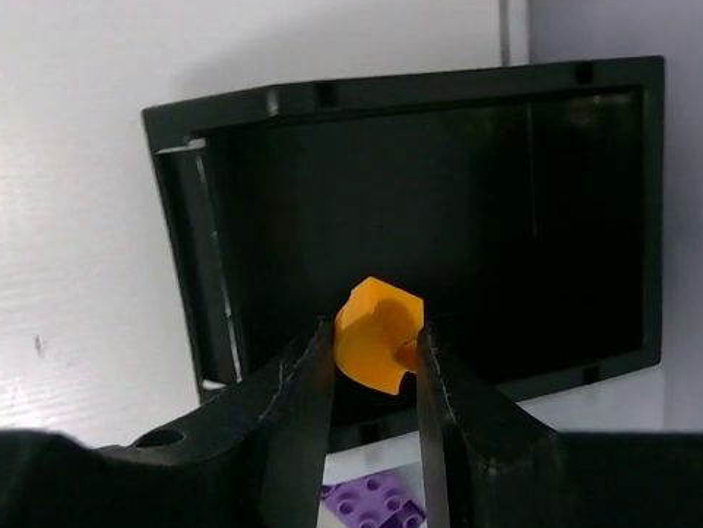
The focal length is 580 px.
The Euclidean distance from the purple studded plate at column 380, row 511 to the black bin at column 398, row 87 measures 193 mm.
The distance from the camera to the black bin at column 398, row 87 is 174 mm.
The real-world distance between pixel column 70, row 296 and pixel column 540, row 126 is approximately 217 mm.
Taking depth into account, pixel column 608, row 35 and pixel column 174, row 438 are 251 mm apart.
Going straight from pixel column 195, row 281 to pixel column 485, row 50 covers 165 mm.
